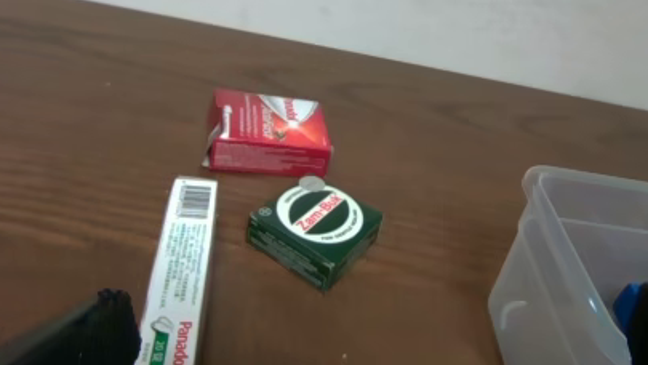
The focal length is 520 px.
lateral correction for the white Panadol box near [176, 295] ... left
closest to end effector among the dark green box near [314, 229] and the red box near [268, 130] ... the dark green box
